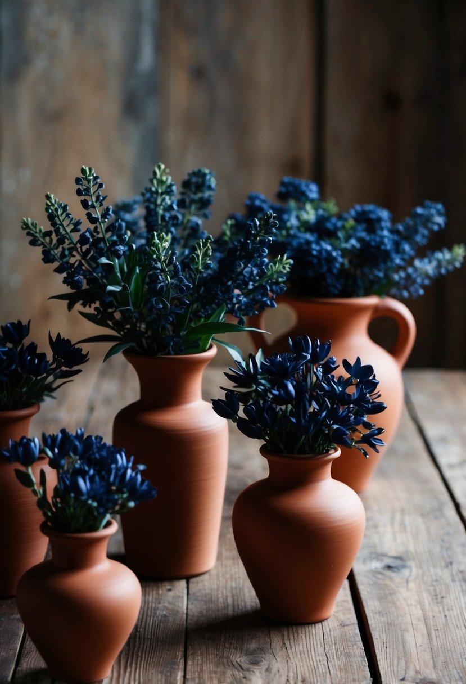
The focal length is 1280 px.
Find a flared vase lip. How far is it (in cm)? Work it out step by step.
Pixel: (331, 299)
Edges: (276, 297), (379, 300)
Size in pixels = sqrt((379 - 276)^2 + (300 - 297)^2) = 103 px
Actual size: about 13.0 cm
Distance from the camera = focal length * actual size / size in pixels = 1280 * 13.0 / 103 = 161.6 cm
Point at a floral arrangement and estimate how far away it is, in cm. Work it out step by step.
Pixel: (159, 264)
Edges: (22, 227), (282, 291)
Size in pixels = sqrt((282 - 22)^2 + (291 - 227)^2) = 268 px
Actual size: about 28.9 cm
Distance from the camera = focal length * actual size / size in pixels = 1280 * 28.9 / 268 = 138.0 cm
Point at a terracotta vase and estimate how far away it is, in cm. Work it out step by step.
Pixel: (175, 468)
Edges: (173, 357), (177, 576)
Size in pixels = sqrt((177 - 173)^2 + (576 - 357)^2) = 219 px
Actual size: about 24.2 cm
Distance from the camera = focal length * actual size / size in pixels = 1280 * 24.2 / 219 = 141.4 cm
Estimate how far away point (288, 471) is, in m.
1.31
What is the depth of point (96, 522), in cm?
120.3
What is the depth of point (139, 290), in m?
1.38
